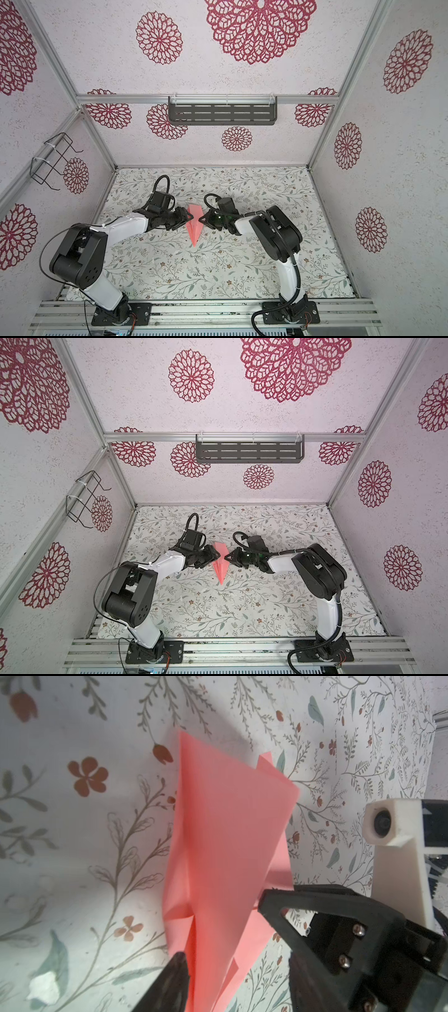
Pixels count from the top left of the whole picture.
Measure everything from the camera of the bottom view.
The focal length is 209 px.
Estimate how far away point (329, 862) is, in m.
0.26
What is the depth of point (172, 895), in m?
0.14
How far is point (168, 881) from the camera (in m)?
0.13
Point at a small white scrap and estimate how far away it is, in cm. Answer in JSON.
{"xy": [44, 985], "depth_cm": 9.9}
